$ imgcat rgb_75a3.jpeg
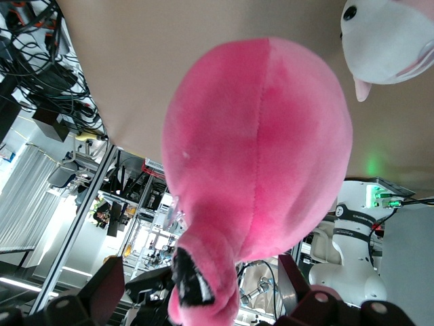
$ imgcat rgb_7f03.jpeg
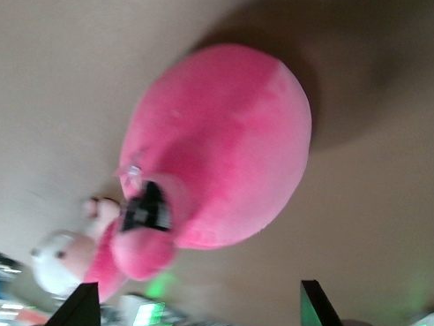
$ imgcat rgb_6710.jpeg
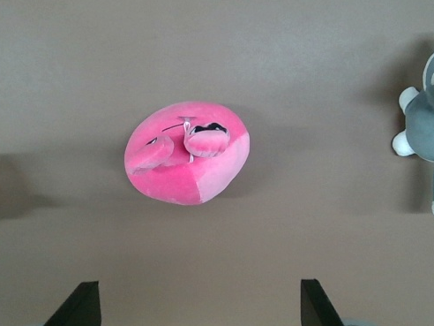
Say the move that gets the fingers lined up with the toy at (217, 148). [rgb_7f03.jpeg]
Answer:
0.7cm to the right and 6.2cm up, then it's aligned.
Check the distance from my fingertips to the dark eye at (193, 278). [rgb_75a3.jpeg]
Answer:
5.7cm.
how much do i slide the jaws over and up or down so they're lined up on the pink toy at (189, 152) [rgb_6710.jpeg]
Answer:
The move is 2.6cm to the left and 4.3cm up.
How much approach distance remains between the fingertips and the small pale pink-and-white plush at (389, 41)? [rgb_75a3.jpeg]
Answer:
11.4cm in the pointing direction.
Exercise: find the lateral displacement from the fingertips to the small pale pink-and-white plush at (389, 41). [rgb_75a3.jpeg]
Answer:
For the small pale pink-and-white plush at (389, 41): 18.2cm to the right.
